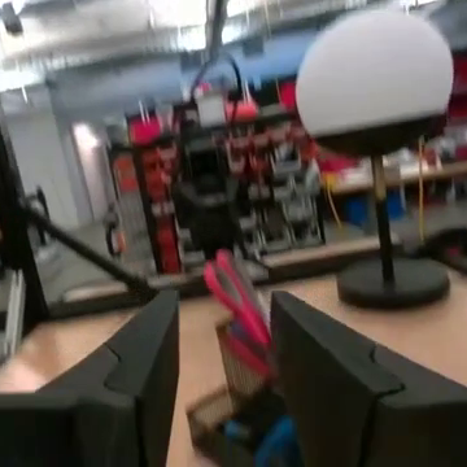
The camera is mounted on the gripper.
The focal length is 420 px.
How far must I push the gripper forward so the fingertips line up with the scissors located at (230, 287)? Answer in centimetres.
25.3
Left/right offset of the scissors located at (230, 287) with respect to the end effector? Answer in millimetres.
right: 34
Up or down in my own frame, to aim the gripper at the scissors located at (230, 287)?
down
